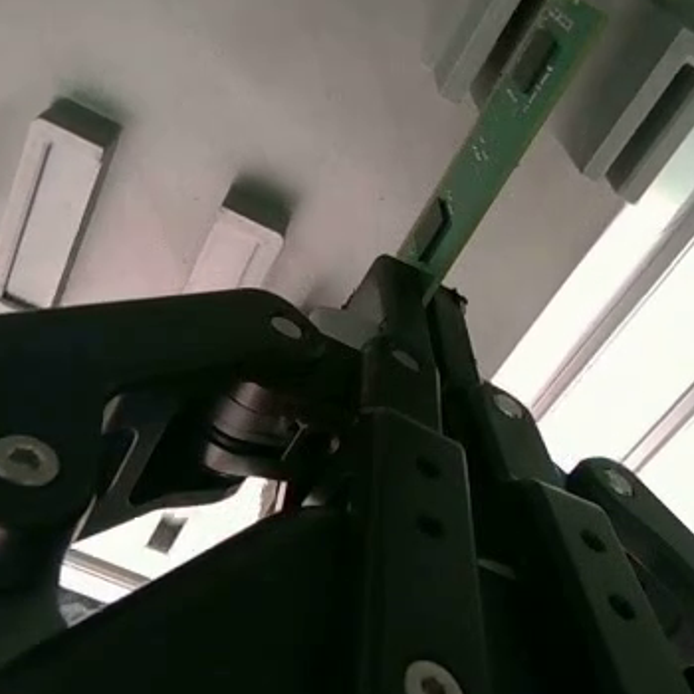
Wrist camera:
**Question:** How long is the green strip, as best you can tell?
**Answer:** Roughly 58 mm at its longest.

